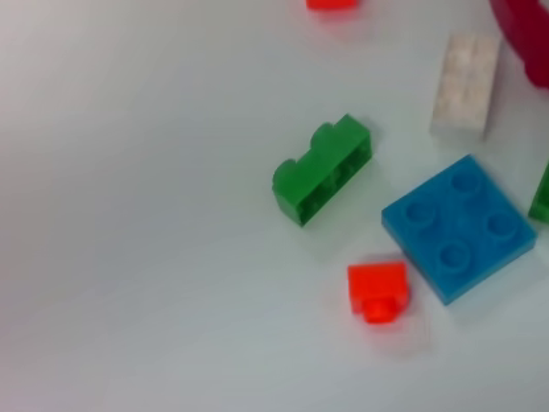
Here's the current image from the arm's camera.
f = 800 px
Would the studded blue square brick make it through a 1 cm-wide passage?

No

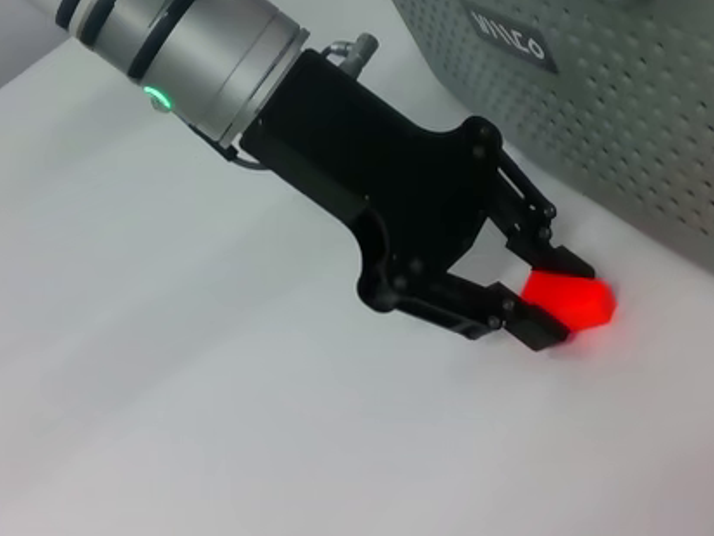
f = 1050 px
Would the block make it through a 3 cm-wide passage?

Yes

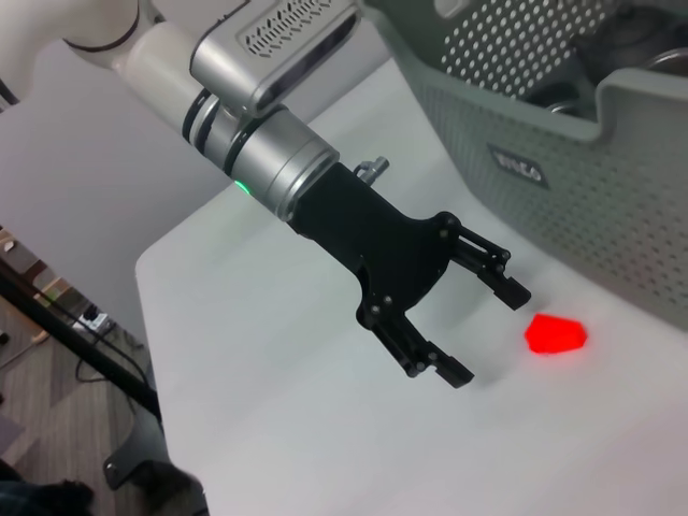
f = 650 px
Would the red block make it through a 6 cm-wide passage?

Yes

